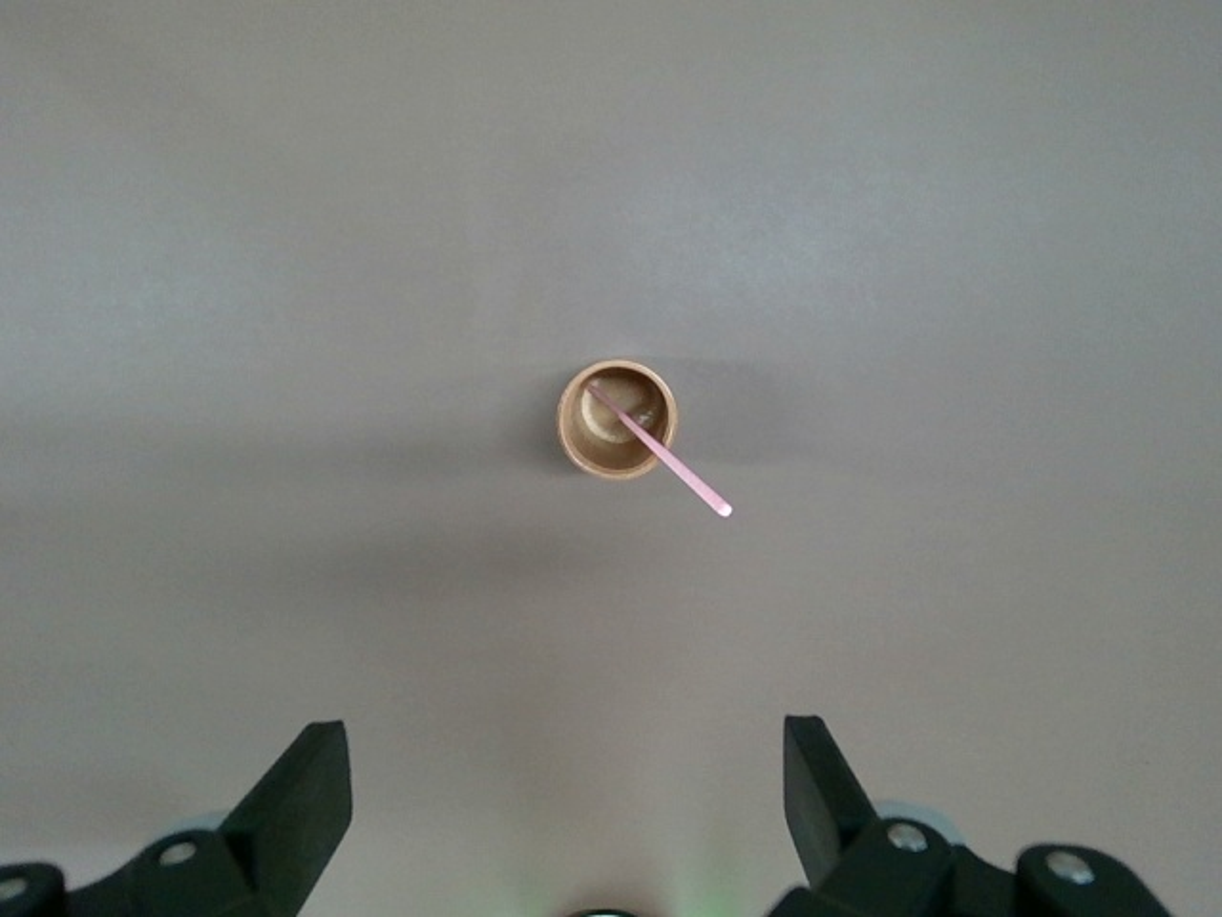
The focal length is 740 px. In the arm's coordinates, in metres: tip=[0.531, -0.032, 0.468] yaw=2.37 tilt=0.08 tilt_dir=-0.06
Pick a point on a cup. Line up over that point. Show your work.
Cup: pixel (596, 440)
Going straight down, the gripper lands at: (629, 442)
Gap right in the image: about -0.027 m
Gap up in the image: about 0.002 m
Image right, in the arm's axes = (cos(yaw), sin(yaw)) = (cos(2.37), sin(2.37)) = (-0.717, 0.697)
Image up, in the arm's axes = (-sin(yaw), cos(yaw)) = (-0.697, -0.717)
Move = gap right * image right + gap up * image up = -0.027 * (-0.717, 0.697) + 0.002 * (-0.697, -0.717) = (0.018, -0.020) m
New position = tip + move = (0.531, -0.032) + (0.018, -0.020) = (0.549, -0.052) m
Length of the move = sqrt(0.018^2 + (-0.020)^2) = 0.027 m
Lined up before moving (within 0.02 m)? 0.027 >= 0.02, so no
